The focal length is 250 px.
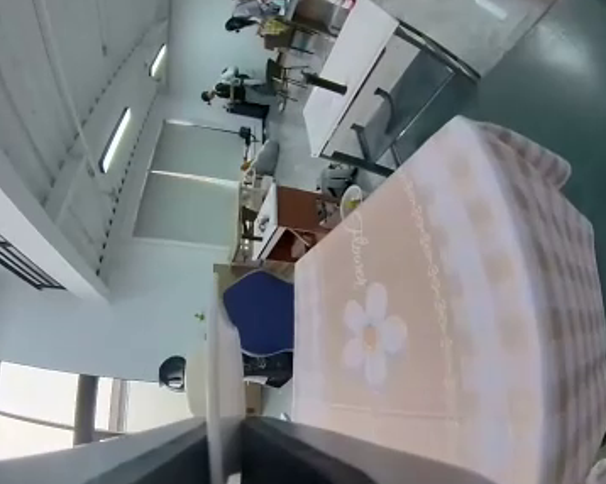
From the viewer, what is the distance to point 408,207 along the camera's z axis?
1.381 ft

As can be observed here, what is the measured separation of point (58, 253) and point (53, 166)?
2.912 feet

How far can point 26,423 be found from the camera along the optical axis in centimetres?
169.6

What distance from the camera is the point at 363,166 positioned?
1.408 metres

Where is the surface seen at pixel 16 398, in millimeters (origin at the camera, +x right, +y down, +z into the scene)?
(-4076, 2169, 1778)

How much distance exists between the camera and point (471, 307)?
285 millimetres

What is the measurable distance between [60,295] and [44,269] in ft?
4.134

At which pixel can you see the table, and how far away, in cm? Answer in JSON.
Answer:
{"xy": [444, 322], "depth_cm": 31.4}

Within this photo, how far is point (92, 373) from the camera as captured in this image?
2.430m

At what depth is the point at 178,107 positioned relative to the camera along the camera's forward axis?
16.750 ft

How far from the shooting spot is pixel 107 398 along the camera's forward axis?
2.538 meters

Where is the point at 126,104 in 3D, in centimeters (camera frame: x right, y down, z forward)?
(-253.6, -224.1, 315.8)

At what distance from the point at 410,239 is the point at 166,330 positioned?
3.686 m

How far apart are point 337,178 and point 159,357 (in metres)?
3.191

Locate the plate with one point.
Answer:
(210, 356)

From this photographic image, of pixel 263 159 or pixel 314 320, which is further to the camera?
pixel 263 159

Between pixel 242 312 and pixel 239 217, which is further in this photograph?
pixel 239 217

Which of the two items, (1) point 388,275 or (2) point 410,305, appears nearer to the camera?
(2) point 410,305

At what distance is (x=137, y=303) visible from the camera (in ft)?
10.357
